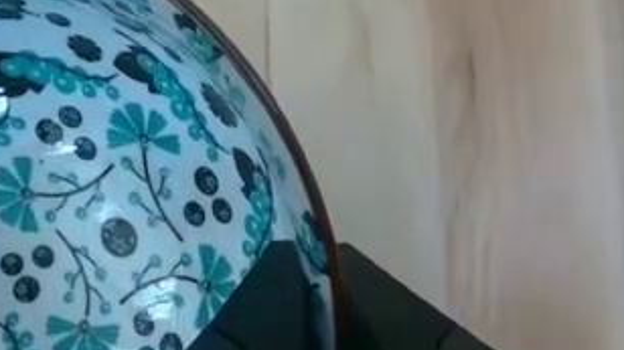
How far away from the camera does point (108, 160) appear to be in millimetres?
136

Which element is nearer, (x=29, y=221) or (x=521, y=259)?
(x=29, y=221)

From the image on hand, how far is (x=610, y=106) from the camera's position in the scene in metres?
0.171

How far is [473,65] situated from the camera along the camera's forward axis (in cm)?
17.5

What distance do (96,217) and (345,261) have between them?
0.065m

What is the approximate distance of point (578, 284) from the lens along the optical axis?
166 mm

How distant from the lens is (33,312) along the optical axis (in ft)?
0.452

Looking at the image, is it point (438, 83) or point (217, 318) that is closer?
point (217, 318)

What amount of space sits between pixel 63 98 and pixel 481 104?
103 mm

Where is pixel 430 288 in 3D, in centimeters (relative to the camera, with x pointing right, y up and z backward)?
(2.9, -2.8, -16.8)

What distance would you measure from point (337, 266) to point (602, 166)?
0.343 feet

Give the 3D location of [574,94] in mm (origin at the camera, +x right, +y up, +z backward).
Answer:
(66, 21, -172)

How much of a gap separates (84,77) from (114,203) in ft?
0.090

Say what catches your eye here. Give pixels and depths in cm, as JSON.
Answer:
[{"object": "bowl", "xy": [175, 243], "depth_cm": 13.5}]

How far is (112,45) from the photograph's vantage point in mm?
121

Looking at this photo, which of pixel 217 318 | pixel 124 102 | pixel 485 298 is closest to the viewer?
pixel 217 318

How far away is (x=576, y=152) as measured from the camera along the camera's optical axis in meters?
0.170

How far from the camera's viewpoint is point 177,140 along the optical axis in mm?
129
